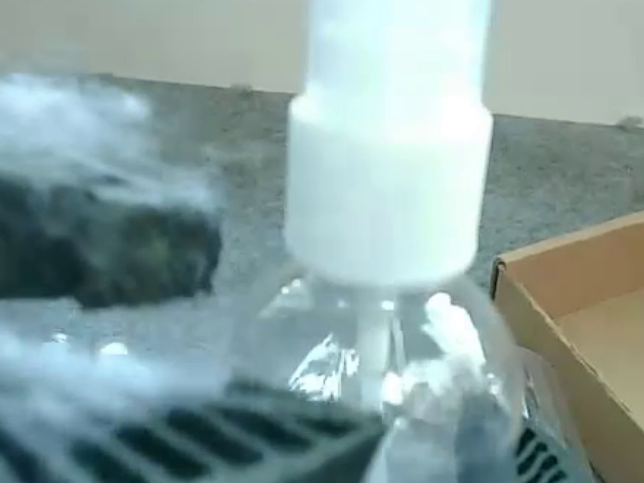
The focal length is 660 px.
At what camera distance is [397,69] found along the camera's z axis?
3.48 inches

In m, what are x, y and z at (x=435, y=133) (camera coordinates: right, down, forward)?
(0.016, -0.015, 0.091)

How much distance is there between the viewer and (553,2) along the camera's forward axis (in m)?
0.400

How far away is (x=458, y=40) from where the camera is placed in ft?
0.293

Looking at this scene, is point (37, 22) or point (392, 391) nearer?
point (392, 391)

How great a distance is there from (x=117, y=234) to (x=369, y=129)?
0.119 feet

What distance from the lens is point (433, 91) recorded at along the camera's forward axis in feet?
0.295

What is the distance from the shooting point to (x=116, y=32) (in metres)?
0.525

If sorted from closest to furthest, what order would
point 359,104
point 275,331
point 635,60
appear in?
point 359,104, point 275,331, point 635,60

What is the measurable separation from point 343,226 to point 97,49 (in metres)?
0.501

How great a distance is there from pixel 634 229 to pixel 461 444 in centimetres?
20.3

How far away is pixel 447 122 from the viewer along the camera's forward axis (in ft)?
0.300

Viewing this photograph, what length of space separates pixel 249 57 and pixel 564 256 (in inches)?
12.15

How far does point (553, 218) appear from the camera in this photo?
0.349 meters

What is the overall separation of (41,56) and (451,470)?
1.834ft

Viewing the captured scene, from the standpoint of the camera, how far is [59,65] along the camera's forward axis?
0.563m

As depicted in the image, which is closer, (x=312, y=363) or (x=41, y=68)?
(x=312, y=363)

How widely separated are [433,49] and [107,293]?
0.053 meters

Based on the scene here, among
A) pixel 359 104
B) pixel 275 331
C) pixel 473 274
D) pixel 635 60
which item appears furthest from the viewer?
pixel 635 60

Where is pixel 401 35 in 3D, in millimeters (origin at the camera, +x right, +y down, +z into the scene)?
(10, -26, 87)

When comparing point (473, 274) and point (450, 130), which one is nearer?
point (450, 130)

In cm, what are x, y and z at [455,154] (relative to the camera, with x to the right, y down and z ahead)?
(1.9, -1.2, 9.3)

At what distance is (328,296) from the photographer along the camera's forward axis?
4.12 inches
